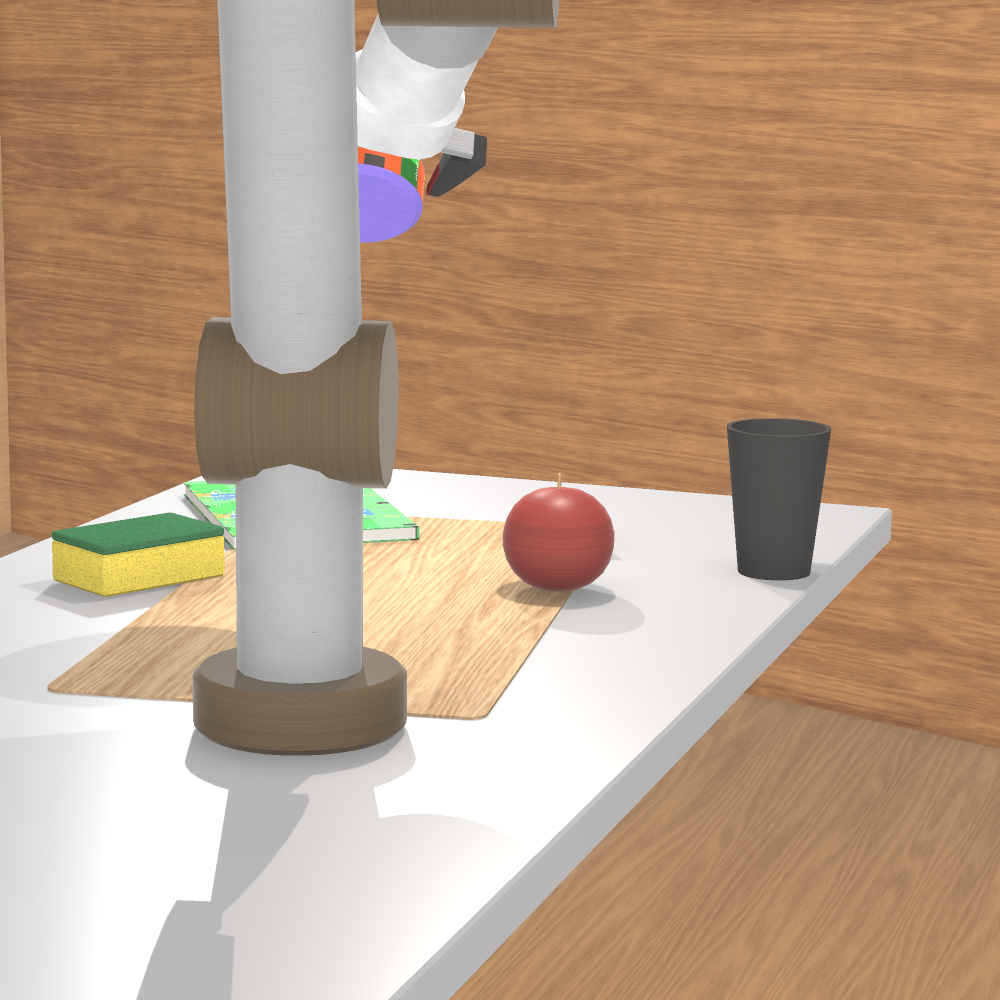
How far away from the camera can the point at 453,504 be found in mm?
2104

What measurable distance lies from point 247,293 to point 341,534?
5.67 inches

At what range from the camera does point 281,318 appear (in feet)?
4.57

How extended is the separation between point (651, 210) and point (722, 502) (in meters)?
2.52

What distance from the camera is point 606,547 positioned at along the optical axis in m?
1.79

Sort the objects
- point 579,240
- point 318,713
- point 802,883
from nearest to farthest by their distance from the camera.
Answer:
point 318,713
point 802,883
point 579,240

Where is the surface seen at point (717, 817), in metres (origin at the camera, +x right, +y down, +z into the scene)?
(0.329, 0.480, 3.940)

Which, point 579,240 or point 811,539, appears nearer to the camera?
point 811,539

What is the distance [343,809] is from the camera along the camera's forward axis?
134.5 cm

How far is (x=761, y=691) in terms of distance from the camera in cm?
459.2

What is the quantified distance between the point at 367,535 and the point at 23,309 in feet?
12.71

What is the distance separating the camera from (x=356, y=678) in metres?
1.45

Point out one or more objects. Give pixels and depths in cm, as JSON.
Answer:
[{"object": "cup", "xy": [776, 494], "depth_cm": 183.8}]

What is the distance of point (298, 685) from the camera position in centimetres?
143.9

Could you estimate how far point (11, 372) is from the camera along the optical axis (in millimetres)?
5745

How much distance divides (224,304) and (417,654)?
146.49 inches

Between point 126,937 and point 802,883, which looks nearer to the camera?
point 126,937

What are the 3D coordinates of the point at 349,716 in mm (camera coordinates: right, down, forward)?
(-83, 119, 1429)
